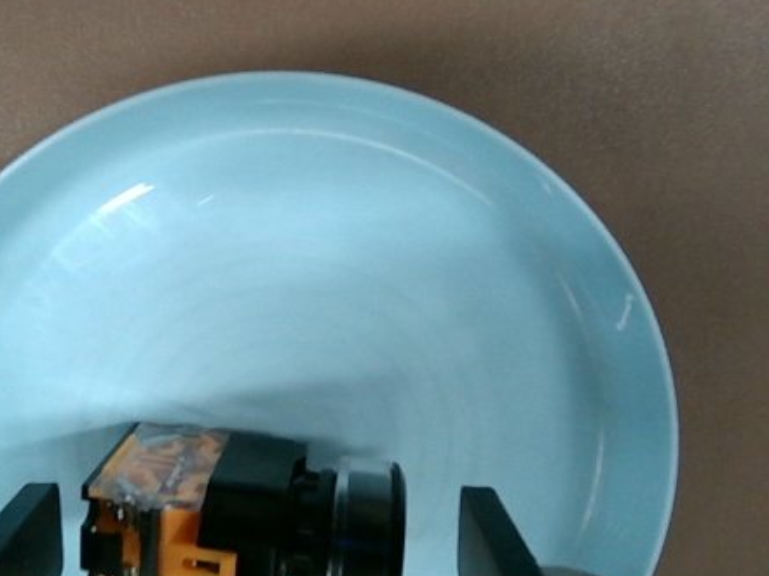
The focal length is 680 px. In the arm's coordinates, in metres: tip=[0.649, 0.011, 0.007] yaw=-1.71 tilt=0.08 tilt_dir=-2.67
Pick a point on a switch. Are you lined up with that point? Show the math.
Switch: at (244, 526)
Spot straight below the gripper: (259, 523)
Error right in the image ≈ -0.002 m
Error up in the image ≈ 0.014 m
Image right, in the arm's axes = (cos(yaw), sin(yaw)) = (cos(-1.71), sin(-1.71)) = (-0.139, -0.990)
Image up, in the arm's axes = (-sin(yaw), cos(yaw)) = (0.990, -0.139)
Move = error right × image right + error up × image up = -0.002 × (-0.139, -0.990) + 0.014 × (0.990, -0.139) = (0.014, 0.000) m
Goal = tip + move = (0.649, 0.011) + (0.014, 0.000) = (0.663, 0.011) m
Length of the move = √(0.014² + 0.000²) = 0.014 m
Lined up (within 0.02 m)? 0.014 < 0.02, so yes
